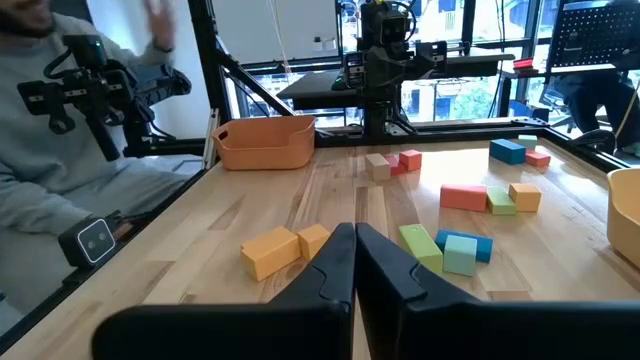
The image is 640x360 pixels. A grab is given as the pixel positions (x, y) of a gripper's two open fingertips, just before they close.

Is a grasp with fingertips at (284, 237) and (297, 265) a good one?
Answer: Yes

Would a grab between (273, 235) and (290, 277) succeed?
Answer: Yes

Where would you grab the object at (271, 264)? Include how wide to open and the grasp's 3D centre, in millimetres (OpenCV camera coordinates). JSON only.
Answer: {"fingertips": [[302, 268], [336, 237]], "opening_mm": 68, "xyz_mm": [-6, 83, 381]}

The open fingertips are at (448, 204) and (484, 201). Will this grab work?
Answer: No

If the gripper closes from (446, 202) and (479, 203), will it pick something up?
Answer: No

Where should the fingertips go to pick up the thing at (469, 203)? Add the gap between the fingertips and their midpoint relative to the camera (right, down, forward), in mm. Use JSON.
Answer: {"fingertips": [[429, 201], [497, 204]], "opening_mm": 90, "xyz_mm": [193, 31, 459]}

